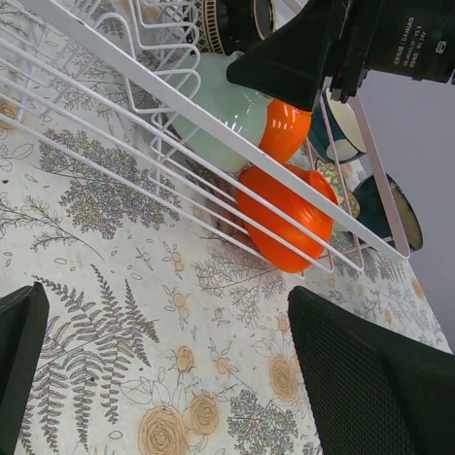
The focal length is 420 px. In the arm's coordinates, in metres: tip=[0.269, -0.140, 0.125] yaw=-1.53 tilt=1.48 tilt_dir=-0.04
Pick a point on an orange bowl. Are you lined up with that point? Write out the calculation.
Orange bowl: at (287, 119)
Going straight down, the gripper lands at: (26, 363)
Offset right in the image ≈ 0.155 m
Offset up in the image ≈ 0.221 m
Image right, in the arm's axes = (cos(yaw), sin(yaw)) = (cos(-1.53), sin(-1.53)) = (0.041, -0.999)
Image up, in the arm's axes = (-sin(yaw), cos(yaw)) = (0.999, 0.041)
Move = offset right · image right + offset up · image up = 0.155 · (0.041, -0.999) + 0.221 · (0.999, 0.041) = (0.227, -0.146) m
Goal = tip + move = (0.269, -0.140) + (0.227, -0.146) = (0.496, -0.286) m
Length of the move = √(0.227² + (-0.146)²) = 0.270 m
Lined up (within 0.02 m)? 0.270 ≥ 0.02, so no
